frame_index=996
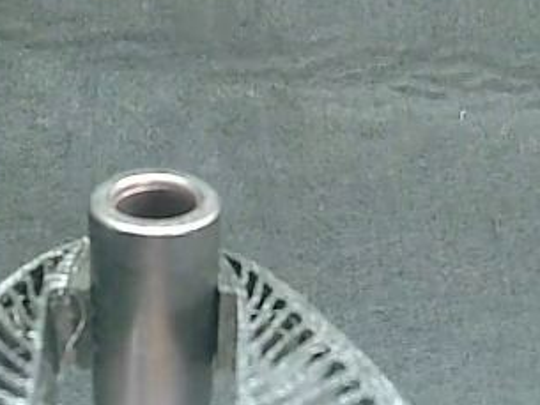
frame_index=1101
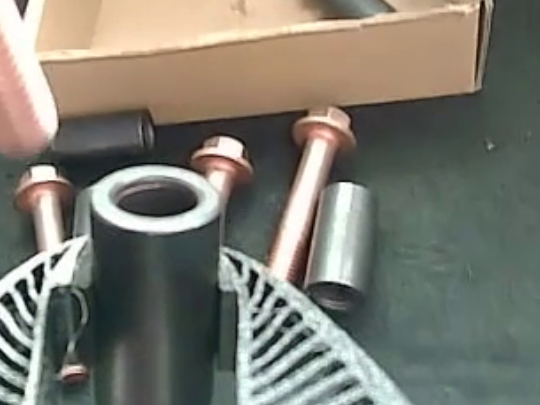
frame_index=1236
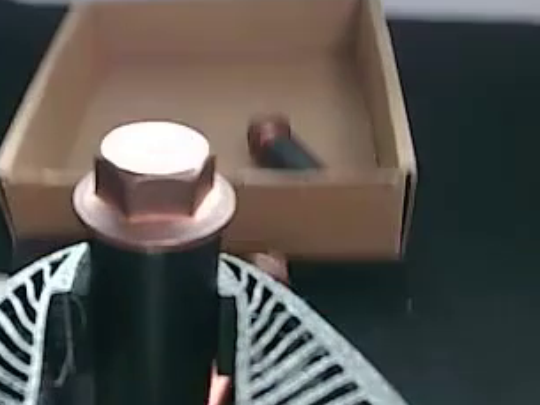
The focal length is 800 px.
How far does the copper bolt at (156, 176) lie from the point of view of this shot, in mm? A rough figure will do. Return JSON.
{"value_mm": 108}
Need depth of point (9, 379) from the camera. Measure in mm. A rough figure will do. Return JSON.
{"value_mm": 96}
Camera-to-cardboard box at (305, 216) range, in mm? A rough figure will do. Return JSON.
{"value_mm": 303}
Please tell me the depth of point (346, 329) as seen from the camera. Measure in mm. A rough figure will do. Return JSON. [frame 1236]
{"value_mm": 298}
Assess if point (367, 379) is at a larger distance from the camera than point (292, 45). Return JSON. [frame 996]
{"value": false}
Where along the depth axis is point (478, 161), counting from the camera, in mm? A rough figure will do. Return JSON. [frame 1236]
{"value_mm": 372}
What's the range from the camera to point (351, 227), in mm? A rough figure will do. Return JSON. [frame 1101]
{"value_mm": 250}
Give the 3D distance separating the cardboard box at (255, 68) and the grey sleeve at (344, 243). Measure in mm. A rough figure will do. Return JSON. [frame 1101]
{"value_mm": 68}
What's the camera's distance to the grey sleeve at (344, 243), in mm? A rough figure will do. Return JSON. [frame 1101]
{"value_mm": 246}
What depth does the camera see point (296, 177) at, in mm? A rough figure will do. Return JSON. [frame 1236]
{"value_mm": 297}
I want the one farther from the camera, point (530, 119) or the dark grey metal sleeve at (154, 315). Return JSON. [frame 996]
{"value": "point (530, 119)"}
